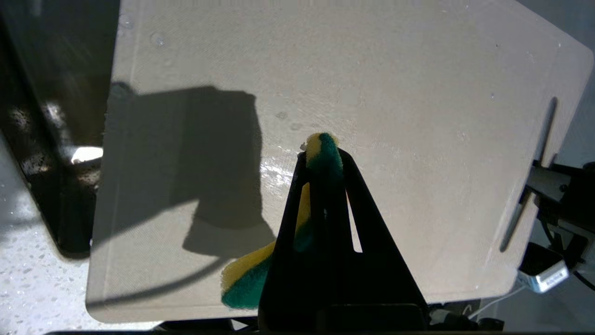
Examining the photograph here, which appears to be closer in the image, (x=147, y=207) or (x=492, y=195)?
(x=147, y=207)

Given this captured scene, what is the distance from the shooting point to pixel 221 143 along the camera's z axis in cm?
16.7

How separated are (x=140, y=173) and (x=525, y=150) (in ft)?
1.083

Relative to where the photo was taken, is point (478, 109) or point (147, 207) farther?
point (478, 109)

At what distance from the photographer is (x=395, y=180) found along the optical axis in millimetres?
226

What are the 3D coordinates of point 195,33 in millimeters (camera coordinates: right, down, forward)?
(-50, -68, 147)

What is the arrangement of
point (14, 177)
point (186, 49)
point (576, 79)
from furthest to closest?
1. point (576, 79)
2. point (14, 177)
3. point (186, 49)

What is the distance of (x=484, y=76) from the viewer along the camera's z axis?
0.785 ft

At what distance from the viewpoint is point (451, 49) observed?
21.7cm

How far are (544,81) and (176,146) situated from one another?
0.321 m

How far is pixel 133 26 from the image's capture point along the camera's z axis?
136 millimetres

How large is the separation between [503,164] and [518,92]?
0.065 metres

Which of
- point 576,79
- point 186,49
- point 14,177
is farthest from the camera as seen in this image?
point 576,79

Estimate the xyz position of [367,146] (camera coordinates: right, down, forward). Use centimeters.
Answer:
(4.8, -1.8, 20.6)

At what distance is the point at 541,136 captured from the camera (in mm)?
294

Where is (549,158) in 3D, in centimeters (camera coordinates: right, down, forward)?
(26.0, -1.4, 30.9)

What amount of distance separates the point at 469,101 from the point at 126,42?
237mm

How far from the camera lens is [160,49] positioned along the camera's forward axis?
143 mm

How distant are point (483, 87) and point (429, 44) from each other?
72mm

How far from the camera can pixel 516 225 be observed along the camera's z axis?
1.039 feet

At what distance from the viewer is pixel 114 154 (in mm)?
146

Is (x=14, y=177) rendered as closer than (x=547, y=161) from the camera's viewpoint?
Yes

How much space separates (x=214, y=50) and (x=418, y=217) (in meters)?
0.196
